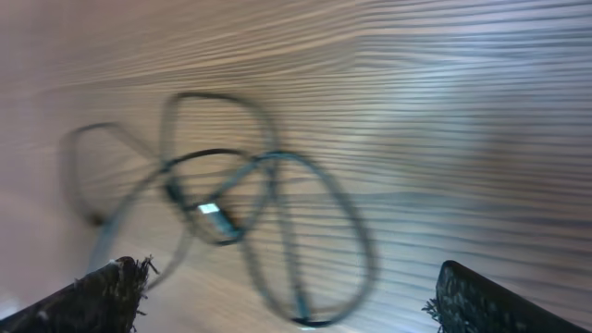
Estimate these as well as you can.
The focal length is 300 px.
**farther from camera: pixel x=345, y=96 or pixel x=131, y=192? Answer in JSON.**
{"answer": "pixel x=131, y=192"}

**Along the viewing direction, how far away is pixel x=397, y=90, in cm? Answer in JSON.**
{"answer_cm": 19}

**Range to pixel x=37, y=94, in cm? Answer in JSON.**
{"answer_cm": 49}

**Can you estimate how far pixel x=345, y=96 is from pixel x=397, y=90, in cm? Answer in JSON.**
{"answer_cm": 4}

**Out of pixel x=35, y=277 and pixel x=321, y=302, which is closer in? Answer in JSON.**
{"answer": "pixel x=321, y=302"}

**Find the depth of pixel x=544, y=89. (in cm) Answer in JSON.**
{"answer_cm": 15}

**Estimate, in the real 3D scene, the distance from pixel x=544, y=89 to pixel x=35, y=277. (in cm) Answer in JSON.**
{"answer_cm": 87}

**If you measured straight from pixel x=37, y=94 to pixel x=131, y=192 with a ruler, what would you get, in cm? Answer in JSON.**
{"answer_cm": 29}

